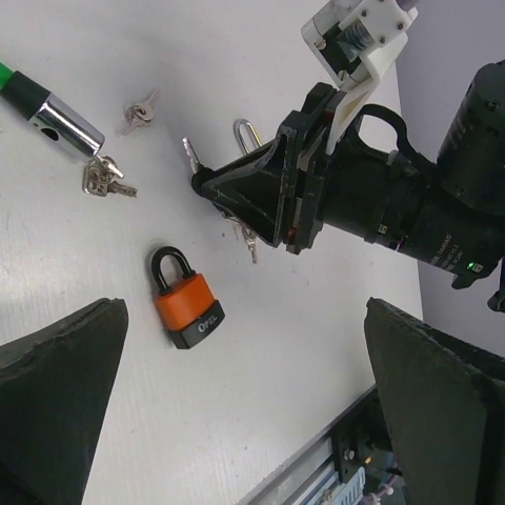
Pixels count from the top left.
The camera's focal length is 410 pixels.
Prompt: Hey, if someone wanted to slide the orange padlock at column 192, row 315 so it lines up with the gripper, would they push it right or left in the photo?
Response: right

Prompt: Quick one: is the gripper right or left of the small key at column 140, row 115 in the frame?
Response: right

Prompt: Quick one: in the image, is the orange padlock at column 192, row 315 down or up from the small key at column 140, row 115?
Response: down

